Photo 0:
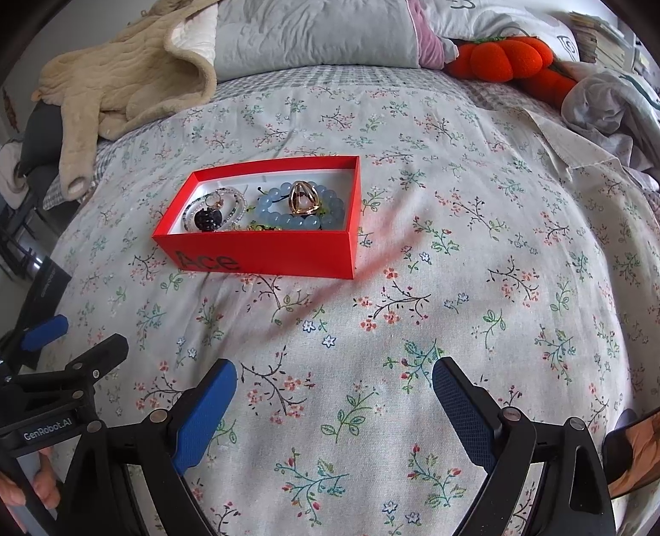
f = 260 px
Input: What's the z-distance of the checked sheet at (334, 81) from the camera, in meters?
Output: 0.427 m
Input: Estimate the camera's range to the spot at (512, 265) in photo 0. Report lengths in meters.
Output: 0.197 m
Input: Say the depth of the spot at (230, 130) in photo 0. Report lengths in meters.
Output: 0.410 m
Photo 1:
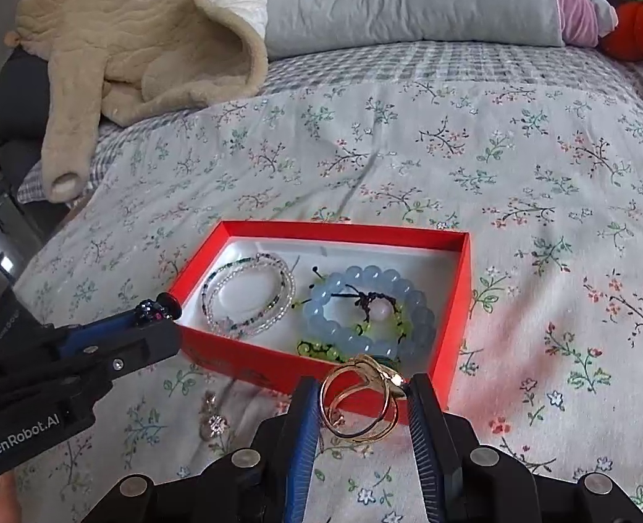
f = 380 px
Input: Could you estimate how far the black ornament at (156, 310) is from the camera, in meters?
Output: 0.185 m
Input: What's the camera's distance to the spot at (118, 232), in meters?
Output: 0.432 m
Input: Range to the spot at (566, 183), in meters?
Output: 0.293 m
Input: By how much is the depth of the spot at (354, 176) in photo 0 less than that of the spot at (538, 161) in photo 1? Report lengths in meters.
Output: 0.128 m
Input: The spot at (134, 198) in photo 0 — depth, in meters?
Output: 0.337 m
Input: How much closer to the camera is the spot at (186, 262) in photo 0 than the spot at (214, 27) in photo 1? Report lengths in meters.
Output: 0.470 m
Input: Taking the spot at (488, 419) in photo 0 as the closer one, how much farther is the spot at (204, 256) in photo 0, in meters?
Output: 0.150 m
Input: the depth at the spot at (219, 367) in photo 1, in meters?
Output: 0.237 m
